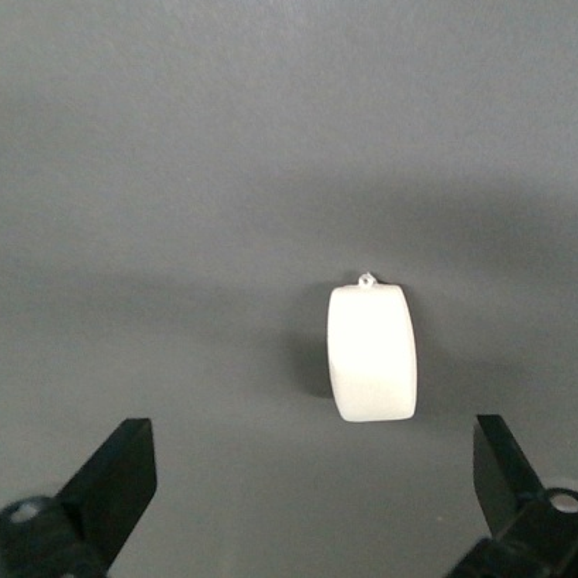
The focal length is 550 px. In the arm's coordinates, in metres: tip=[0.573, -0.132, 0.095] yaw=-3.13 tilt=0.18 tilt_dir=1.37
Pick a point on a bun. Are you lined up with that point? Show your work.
Bun: pixel (373, 355)
Where the gripper would land: (332, 347)
Offset right in the image ~ 0.018 m
Offset up in the image ~ -0.002 m
Image right, in the arm's axes = (cos(yaw), sin(yaw)) = (cos(-3.13), sin(-3.13)) = (-1.000, -0.012)
Image up, in the arm's axes = (-sin(yaw), cos(yaw)) = (0.012, -1.000)
Move = offset right * image right + offset up * image up = 0.018 * (-1.000, -0.012) + (-0.002) * (0.012, -1.000) = (-0.018, 0.002) m
Goal = tip + move = (0.573, -0.132) + (-0.018, 0.002) = (0.555, -0.130) m
Length of the move = sqrt((-0.018)**2 + 0.002**2) = 0.018 m
Lined up (within 0.02 m)? 0.018 < 0.02, so yes
